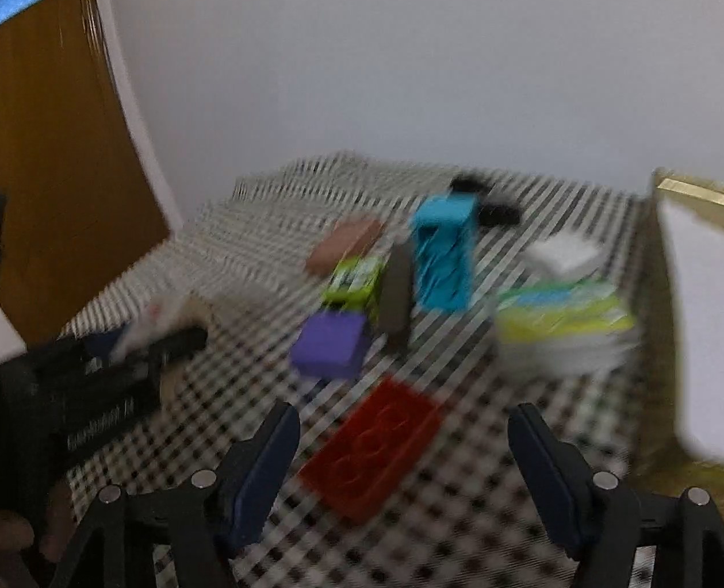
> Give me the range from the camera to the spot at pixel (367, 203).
Approx. 43.9 centimetres.
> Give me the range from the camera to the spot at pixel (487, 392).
Approx. 18.4 centimetres.
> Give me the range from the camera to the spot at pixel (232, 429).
Approx. 20.8 centimetres.
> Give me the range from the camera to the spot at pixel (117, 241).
Approx. 107.7 centimetres.
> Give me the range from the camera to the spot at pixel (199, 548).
Approx. 5.1 centimetres.
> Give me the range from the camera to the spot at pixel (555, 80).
Approx. 27.7 centimetres.
